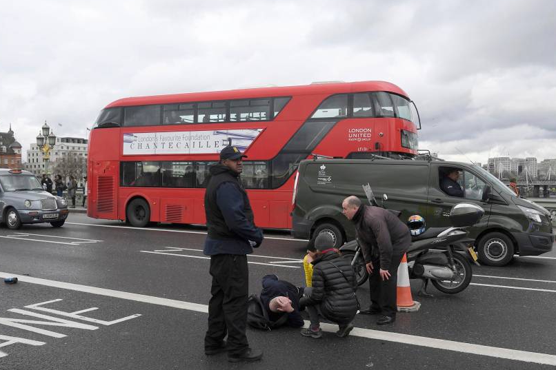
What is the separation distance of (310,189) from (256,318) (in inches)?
234

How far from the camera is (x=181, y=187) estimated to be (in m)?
15.7

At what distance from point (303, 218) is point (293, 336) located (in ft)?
19.5

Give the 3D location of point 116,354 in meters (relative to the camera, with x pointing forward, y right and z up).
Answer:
(4.35, -1.46, -1.53)

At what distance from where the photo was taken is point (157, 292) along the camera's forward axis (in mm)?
6780

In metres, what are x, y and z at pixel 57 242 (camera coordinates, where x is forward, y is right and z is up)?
(12.04, -5.51, -1.45)

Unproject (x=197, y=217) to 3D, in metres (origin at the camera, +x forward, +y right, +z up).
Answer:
(15.37, -2.55, -1.03)

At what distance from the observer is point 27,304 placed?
606 centimetres

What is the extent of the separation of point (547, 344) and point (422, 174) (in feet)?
18.3

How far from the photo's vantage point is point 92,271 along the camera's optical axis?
27.4 feet

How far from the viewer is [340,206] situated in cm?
1051

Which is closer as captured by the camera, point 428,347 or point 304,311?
point 428,347

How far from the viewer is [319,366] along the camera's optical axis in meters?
4.11

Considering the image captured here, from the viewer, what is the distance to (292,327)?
17.2ft

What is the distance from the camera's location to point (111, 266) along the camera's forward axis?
8.81 meters

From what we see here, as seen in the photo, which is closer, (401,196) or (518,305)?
(518,305)

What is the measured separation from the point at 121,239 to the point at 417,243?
8.62 metres

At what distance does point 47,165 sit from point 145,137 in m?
13.9

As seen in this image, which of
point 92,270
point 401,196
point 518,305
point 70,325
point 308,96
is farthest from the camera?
point 308,96

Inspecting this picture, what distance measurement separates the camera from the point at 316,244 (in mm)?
4894

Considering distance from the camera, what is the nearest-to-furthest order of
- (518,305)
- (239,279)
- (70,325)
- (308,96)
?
(239,279) < (70,325) < (518,305) < (308,96)

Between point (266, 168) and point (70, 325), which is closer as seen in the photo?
point (70, 325)

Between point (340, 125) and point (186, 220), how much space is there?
5.90 meters
